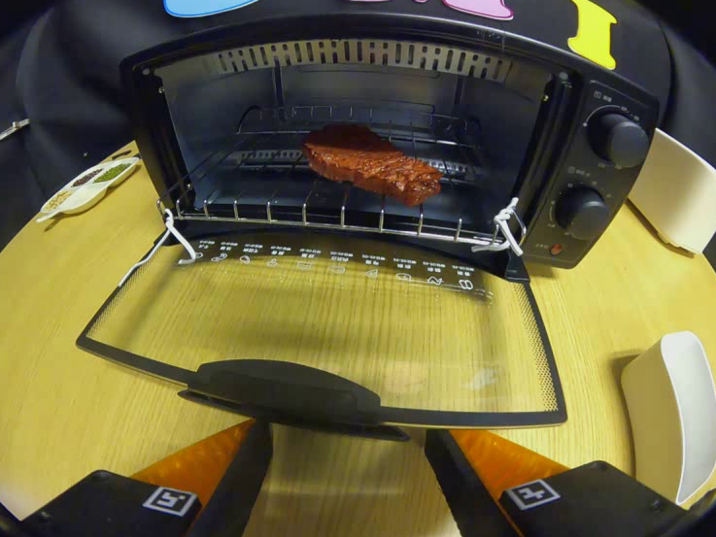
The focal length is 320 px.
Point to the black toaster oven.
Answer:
(384, 127)

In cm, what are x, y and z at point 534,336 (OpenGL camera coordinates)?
(12.2, -5.0, -19.0)

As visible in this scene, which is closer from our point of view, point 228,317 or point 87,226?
point 228,317

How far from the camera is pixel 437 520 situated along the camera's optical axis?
101 millimetres

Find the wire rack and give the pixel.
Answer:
[294,209]

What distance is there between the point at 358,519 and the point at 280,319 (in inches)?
5.74

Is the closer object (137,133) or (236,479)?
(236,479)

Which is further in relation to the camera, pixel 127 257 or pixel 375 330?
pixel 127 257

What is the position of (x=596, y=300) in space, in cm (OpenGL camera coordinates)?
(21.0, -2.6, -22.0)

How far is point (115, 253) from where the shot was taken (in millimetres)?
249

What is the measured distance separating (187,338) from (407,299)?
5.99 inches

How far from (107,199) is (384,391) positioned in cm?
44.1

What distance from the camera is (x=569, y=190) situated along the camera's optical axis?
6.28 inches

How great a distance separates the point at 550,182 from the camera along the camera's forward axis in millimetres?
159

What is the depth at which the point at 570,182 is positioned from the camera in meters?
0.155

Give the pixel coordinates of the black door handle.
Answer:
[287, 389]

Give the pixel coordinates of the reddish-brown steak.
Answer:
(373, 164)

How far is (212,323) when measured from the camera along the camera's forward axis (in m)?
0.195

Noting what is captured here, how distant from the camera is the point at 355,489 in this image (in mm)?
117

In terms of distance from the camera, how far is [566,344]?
186 millimetres

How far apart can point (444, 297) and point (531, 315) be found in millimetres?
69
